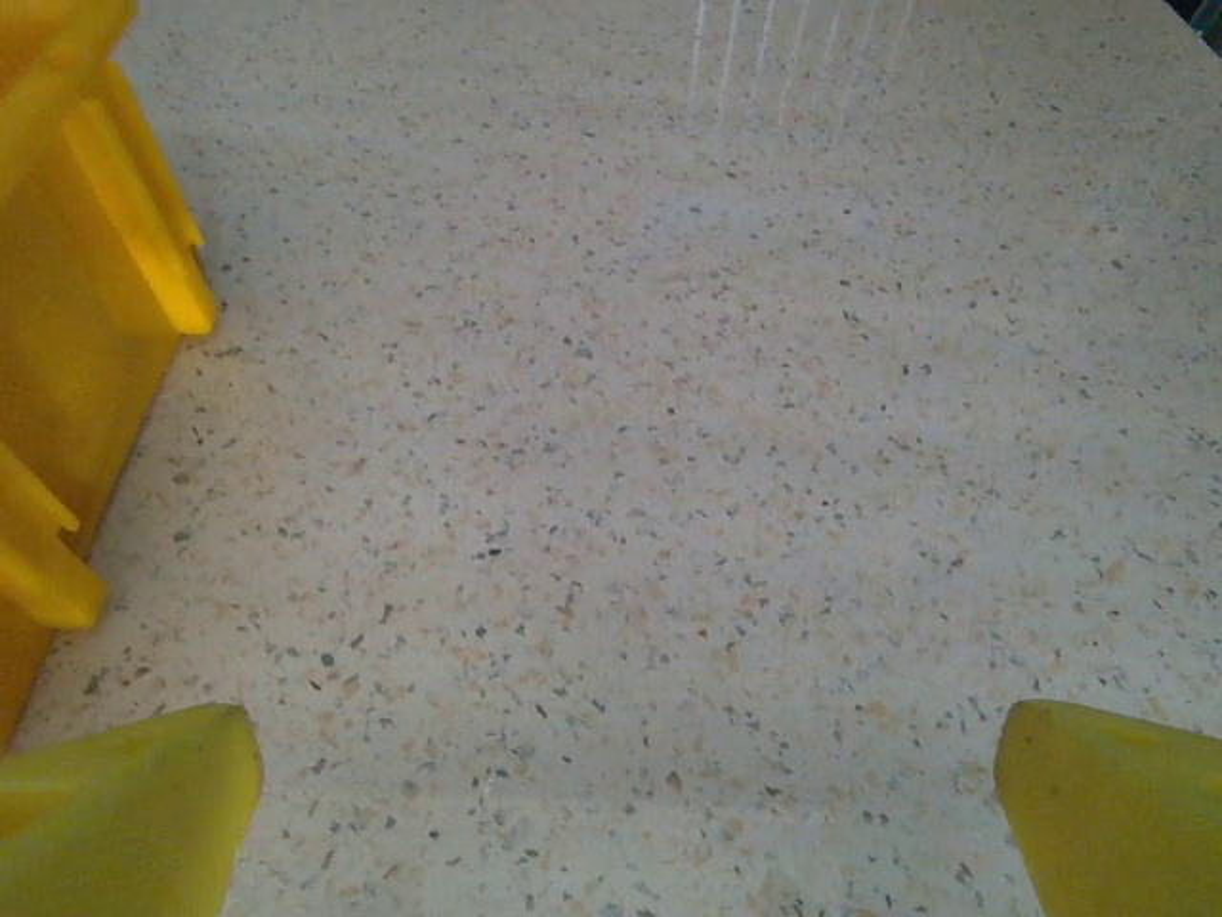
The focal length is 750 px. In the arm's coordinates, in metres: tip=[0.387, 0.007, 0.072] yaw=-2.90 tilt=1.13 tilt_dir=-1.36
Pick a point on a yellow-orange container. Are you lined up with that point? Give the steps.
Yellow-orange container: at (77, 287)
Going straight down, the gripper lands at: (605, 849)
Gap right in the picture: about -0.118 m
Gap up in the picture: about 0.101 m
Picture right, in the arm's axes = (cos(yaw), sin(yaw)) = (cos(-2.90), sin(-2.90)) = (-0.971, -0.239)
Picture up, in the arm's axes = (-sin(yaw), cos(yaw)) = (0.239, -0.971)
Move = gap right * picture right + gap up * picture up = -0.118 * (-0.971, -0.239) + 0.101 * (0.239, -0.971) = (0.139, -0.070) m
Target = tip + move = (0.387, 0.007) + (0.139, -0.070) = (0.526, -0.063) m
Length of the move = sqrt(0.139^2 + (-0.070)^2) = 0.156 m
Lined up (within 0.02 m)? 0.156 >= 0.02, so no
